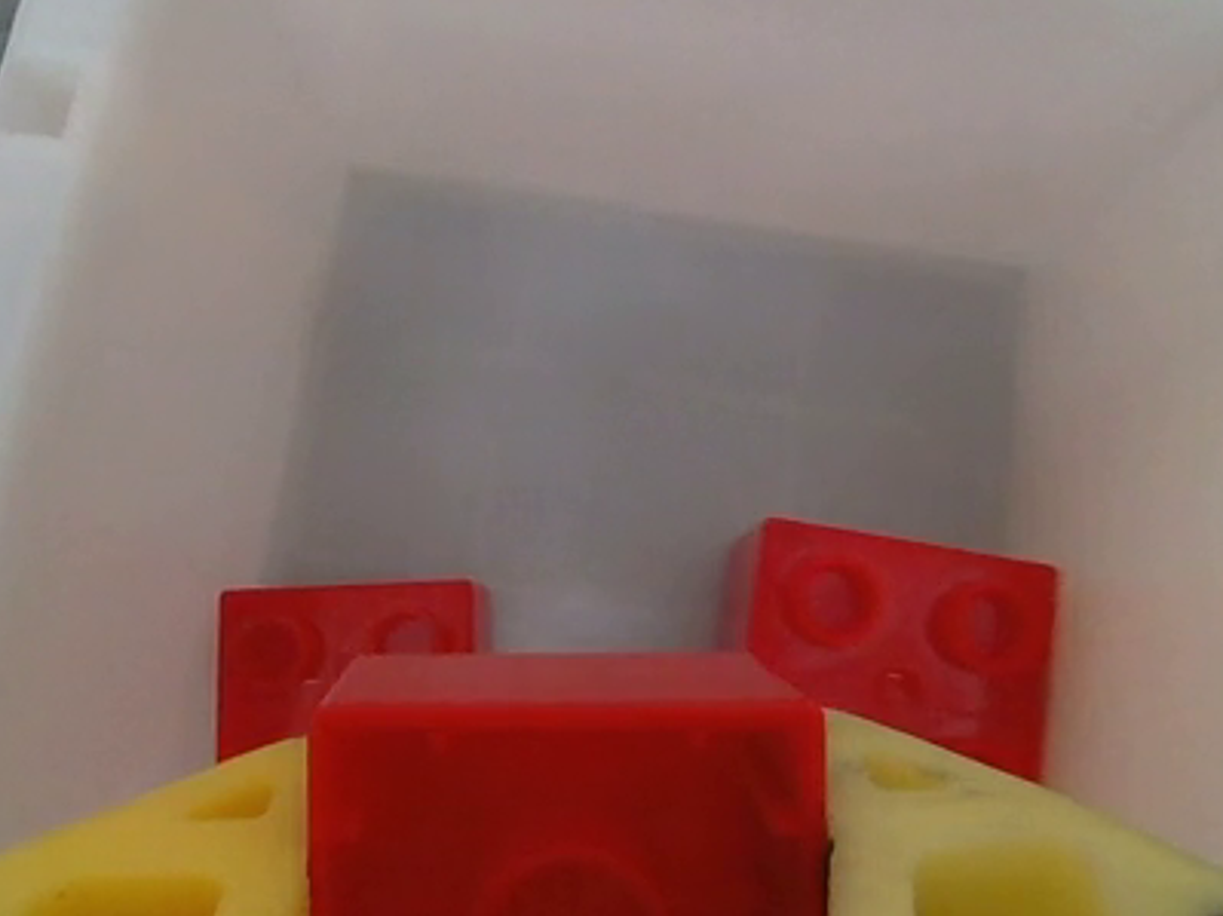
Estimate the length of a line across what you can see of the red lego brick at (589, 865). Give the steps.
Real span ≈ 2.9 cm
Endpoints: (311, 865), (822, 865)
Span in pixels = 822 − 311 = 511 px
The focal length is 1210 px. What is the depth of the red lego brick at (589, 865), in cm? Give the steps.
Distance = focal length × real span / span in pixels = 1210 × 2.9 / 511 = 6.9 cm
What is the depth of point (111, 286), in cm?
11.0
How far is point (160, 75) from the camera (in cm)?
11.3
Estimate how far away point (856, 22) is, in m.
0.122
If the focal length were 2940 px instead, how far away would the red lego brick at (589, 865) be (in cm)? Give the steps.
Distance = focal length × real span / span in pixels = 2940 × 2.9 / 511 = 16.7 cm
